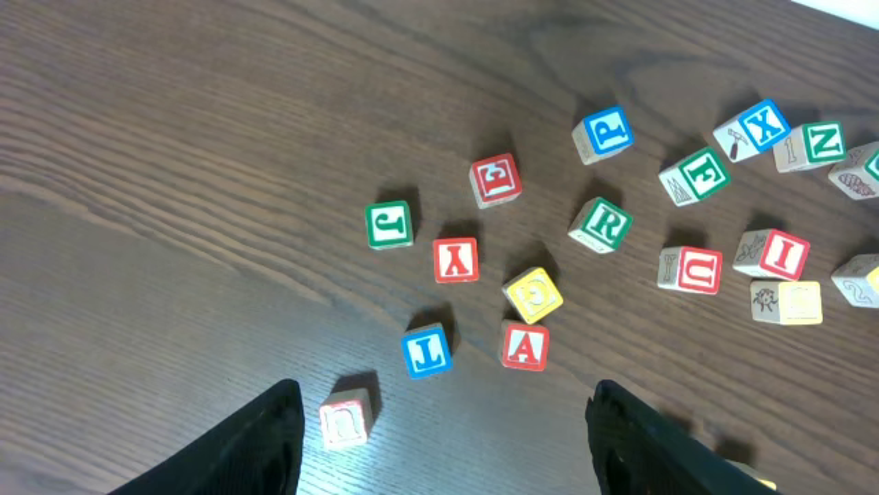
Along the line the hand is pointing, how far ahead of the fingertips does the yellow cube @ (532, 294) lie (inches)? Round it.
8 in or so.
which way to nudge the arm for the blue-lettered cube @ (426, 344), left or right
Left for the blue-lettered cube @ (426, 344).
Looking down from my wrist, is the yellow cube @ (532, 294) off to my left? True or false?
False
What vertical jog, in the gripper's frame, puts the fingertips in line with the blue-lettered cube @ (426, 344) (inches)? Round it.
Move the gripper 5 in down.
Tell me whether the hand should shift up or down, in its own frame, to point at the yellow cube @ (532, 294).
You'd move down.
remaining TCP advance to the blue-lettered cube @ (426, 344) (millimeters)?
Approx. 178 mm.
